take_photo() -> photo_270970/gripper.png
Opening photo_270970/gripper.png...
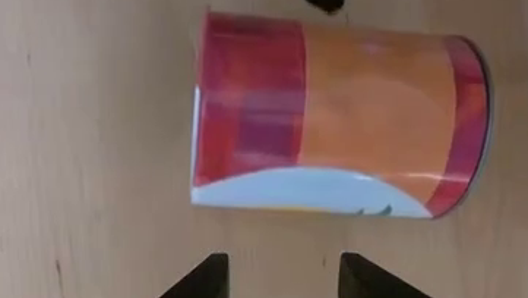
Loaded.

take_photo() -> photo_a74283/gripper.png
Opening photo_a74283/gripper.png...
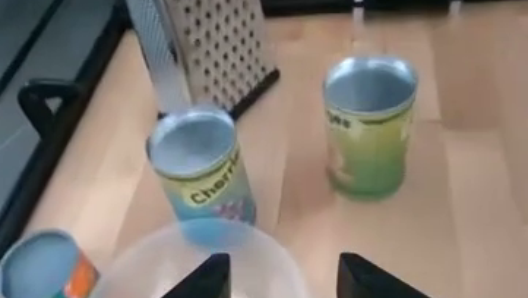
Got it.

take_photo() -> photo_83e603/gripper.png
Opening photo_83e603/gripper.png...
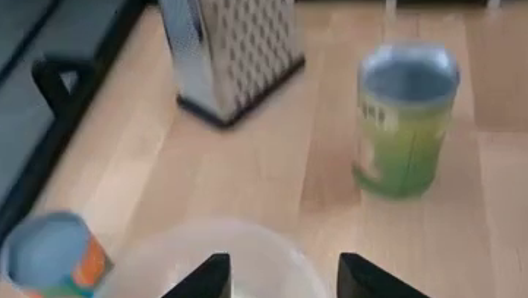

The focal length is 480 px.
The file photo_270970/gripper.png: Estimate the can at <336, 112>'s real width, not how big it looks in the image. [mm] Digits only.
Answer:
56
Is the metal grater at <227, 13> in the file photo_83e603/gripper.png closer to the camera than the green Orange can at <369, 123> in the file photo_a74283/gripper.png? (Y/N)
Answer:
N
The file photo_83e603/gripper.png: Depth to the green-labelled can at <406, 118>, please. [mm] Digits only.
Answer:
308
